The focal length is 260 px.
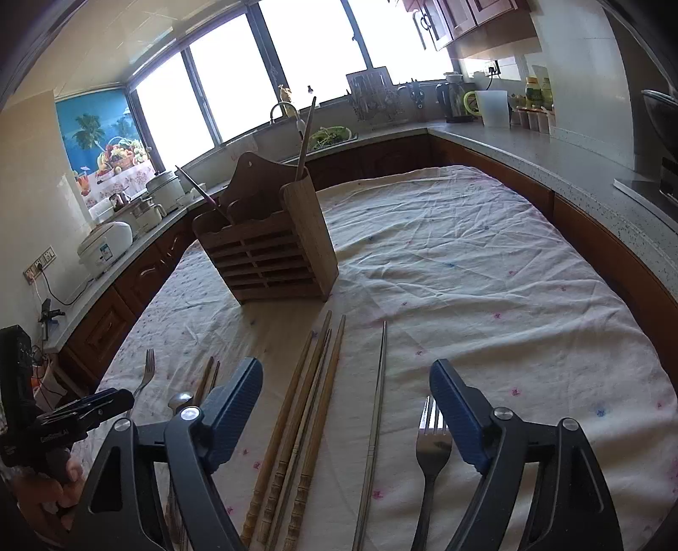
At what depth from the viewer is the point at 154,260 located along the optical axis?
1067 millimetres

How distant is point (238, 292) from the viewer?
34.1cm

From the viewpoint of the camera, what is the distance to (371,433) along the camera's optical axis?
0.17 meters

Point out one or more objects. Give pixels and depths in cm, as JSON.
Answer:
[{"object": "metal chopstick", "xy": [377, 407], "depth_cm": 18.4}, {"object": "small fork", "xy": [429, 449], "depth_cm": 13.6}]

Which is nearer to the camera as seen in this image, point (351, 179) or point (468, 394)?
point (468, 394)

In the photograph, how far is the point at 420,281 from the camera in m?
0.28

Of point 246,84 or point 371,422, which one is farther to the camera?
point 246,84

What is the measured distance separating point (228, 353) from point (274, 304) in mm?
88

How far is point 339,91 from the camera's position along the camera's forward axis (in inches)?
57.47

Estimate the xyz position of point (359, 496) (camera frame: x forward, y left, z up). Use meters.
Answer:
(0.132, -0.010, -0.135)

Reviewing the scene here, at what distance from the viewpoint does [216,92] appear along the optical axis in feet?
4.80

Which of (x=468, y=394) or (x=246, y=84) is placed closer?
(x=468, y=394)

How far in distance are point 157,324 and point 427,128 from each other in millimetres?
1270

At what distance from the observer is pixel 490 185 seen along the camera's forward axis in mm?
421

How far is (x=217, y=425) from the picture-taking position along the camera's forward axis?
66mm

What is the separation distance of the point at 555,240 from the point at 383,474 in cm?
33.1

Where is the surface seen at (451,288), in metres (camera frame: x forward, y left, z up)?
(0.259, -0.113, 0.003)

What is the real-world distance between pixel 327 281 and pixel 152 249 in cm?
123.6
